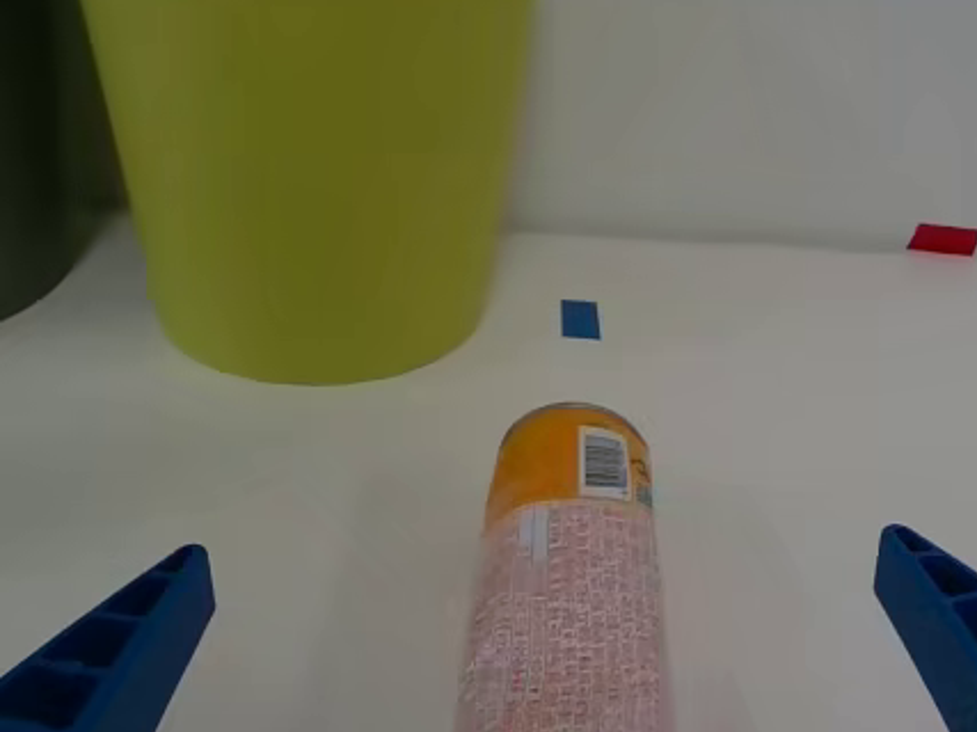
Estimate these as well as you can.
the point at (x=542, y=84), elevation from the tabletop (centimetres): 8.8
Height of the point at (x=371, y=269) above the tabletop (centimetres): 5.4
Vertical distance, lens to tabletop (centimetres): 22.1
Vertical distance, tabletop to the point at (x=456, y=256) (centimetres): 5.0
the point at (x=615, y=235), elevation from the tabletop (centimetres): 0.0
